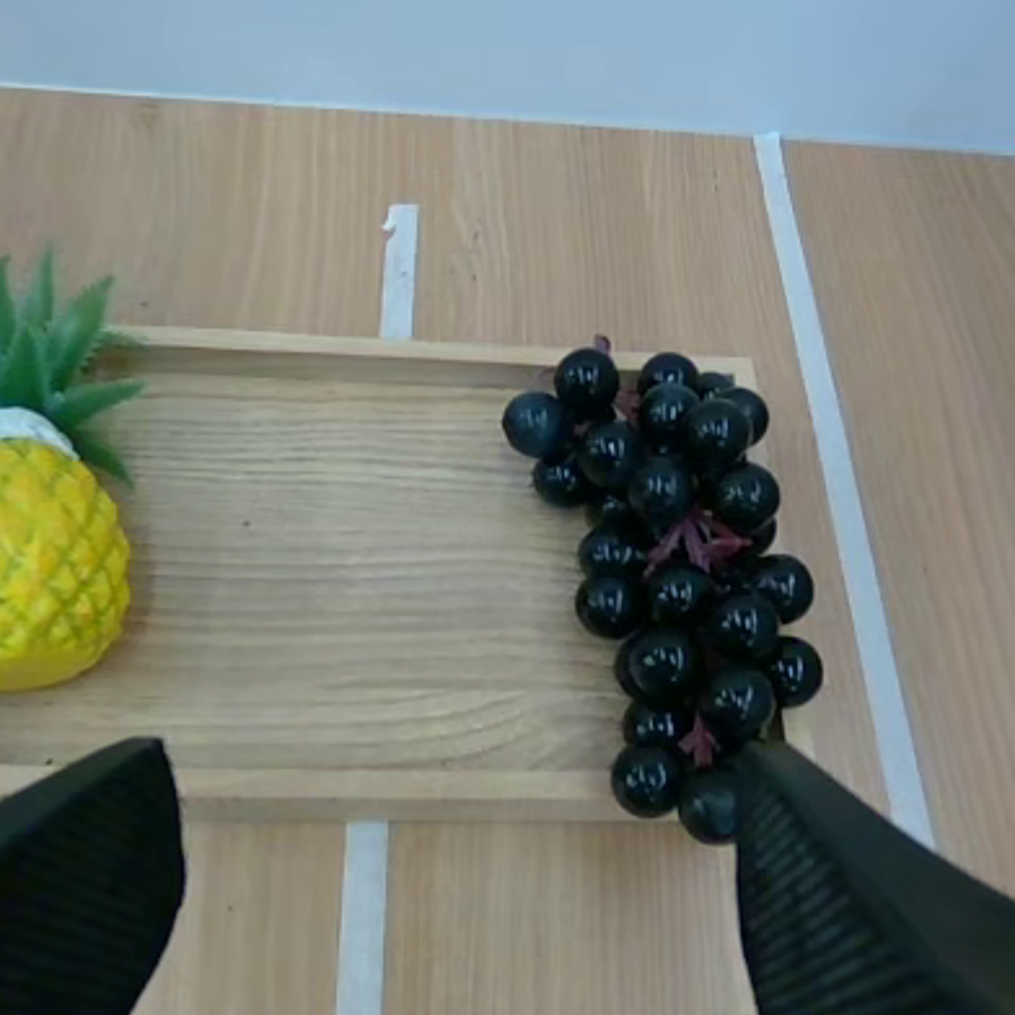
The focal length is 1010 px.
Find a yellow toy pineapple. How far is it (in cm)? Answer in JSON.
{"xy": [9, 547], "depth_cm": 25.0}
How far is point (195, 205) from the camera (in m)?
0.403
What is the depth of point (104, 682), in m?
0.293
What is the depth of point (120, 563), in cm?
27.6
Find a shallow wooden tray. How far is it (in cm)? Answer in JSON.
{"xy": [353, 643], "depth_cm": 30.8}
